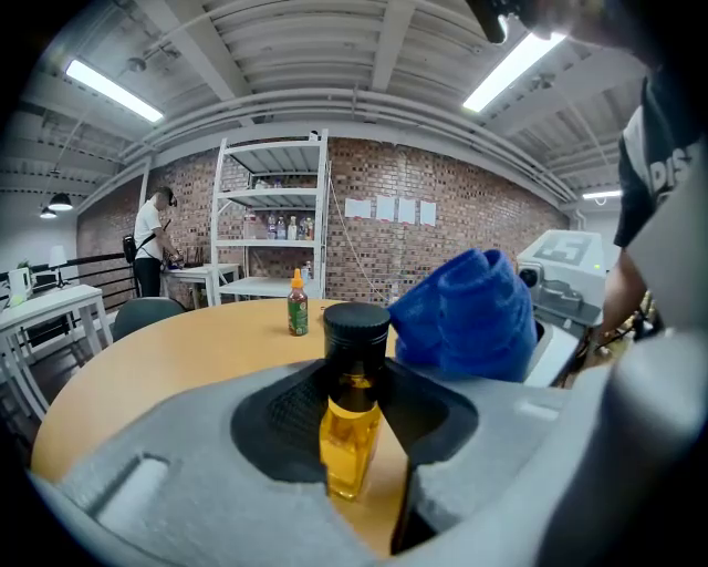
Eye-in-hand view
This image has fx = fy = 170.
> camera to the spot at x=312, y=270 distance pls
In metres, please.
1.910 metres.
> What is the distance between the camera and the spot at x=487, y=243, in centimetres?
208.7 centimetres.
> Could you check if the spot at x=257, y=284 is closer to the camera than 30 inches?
No.
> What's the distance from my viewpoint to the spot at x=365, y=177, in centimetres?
180.9 centimetres.
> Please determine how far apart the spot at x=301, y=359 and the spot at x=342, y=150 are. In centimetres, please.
221.6 centimetres.
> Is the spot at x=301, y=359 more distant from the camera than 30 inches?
No.
